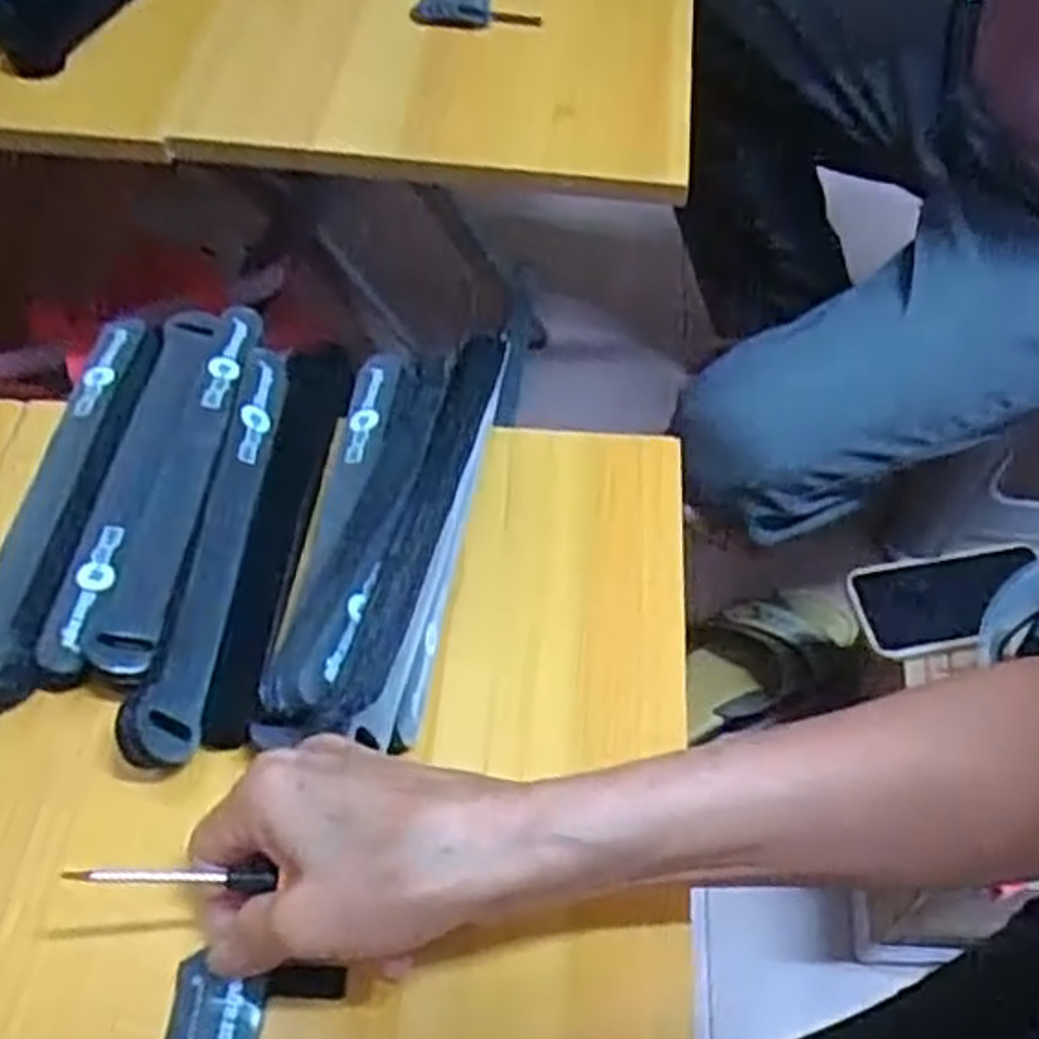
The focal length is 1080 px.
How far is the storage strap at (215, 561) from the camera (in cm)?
43.4
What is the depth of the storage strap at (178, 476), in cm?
45.2
